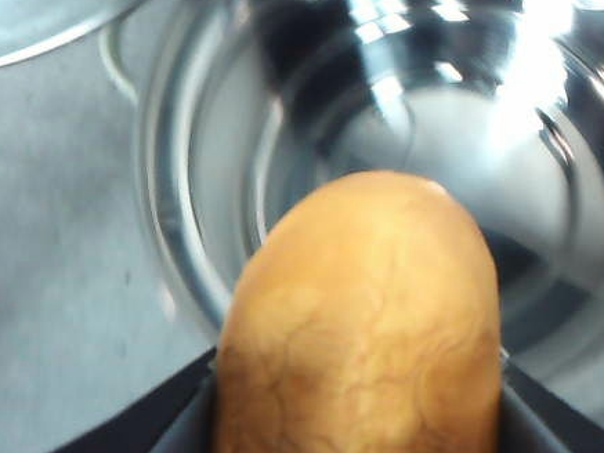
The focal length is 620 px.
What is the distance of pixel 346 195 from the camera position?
0.11m

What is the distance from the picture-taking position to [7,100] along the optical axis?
0.44 metres

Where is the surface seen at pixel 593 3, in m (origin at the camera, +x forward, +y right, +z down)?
(0.271, 0.130, -0.100)

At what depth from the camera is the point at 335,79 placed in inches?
13.28

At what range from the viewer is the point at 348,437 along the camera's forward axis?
0.09 meters

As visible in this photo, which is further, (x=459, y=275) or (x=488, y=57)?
(x=488, y=57)

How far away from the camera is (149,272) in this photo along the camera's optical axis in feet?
1.27

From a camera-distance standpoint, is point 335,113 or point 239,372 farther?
point 335,113

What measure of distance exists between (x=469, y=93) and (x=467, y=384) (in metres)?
0.26

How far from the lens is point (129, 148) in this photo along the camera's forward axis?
0.41 metres

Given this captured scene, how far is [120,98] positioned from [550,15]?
10.53 inches

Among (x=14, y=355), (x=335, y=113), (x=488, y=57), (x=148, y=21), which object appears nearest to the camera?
(x=488, y=57)

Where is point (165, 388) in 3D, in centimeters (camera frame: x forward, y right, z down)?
(10.9, -2.3, 2.8)

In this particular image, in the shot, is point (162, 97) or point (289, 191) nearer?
point (162, 97)

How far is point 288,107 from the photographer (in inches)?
13.12

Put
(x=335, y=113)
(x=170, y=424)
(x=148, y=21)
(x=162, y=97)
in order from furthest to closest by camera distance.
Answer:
1. (x=148, y=21)
2. (x=335, y=113)
3. (x=162, y=97)
4. (x=170, y=424)

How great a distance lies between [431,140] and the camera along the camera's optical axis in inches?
13.28

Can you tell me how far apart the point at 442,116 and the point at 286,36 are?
94 millimetres

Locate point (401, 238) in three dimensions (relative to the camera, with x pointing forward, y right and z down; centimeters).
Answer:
(10.2, 1.7, 0.2)

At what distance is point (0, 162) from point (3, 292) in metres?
0.09

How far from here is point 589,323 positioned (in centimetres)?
28.1

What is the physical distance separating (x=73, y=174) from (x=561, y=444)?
378 mm

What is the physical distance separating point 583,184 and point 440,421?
246 millimetres
